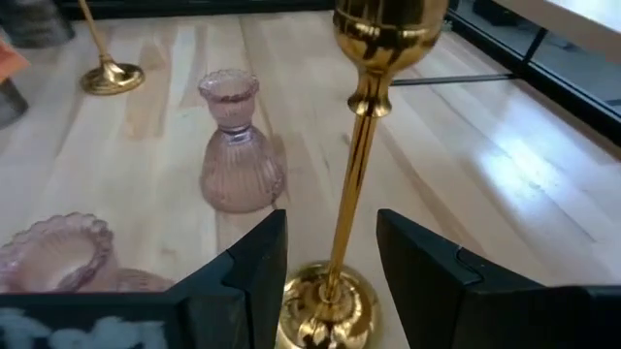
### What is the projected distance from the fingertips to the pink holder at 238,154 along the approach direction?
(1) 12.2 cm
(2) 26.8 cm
(1) 12.2 cm

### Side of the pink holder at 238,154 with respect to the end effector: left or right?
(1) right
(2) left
(2) left

